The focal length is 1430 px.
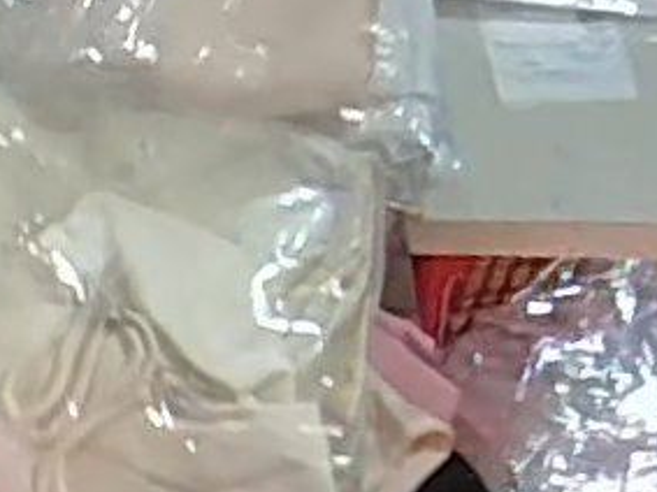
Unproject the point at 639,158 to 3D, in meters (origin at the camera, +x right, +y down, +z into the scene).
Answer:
(0.215, -0.059, 1.054)

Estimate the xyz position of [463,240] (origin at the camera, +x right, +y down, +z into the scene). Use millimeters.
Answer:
(92, -3, 1021)

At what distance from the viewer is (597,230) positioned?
1054 millimetres

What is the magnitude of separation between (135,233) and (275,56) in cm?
27.9

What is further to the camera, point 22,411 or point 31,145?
point 31,145

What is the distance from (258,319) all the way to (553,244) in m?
0.450

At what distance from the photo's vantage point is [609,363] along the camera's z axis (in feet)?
4.173

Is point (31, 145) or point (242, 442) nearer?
point (242, 442)

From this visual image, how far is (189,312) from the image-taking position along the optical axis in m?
0.644

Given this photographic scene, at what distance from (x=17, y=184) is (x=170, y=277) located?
9.3 cm

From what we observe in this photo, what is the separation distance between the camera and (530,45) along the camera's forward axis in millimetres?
1108

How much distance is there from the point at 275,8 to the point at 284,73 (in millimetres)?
41

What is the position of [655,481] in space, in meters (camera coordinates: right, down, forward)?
(0.262, 0.192, 1.198)

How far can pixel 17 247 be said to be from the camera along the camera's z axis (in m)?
0.655

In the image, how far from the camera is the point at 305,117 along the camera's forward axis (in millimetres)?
918

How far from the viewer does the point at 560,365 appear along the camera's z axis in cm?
126.1

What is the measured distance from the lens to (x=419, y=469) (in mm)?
717

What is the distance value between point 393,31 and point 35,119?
0.307m

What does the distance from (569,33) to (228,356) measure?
1.867 ft

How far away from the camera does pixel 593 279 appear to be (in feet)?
4.305

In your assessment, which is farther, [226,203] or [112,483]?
[226,203]
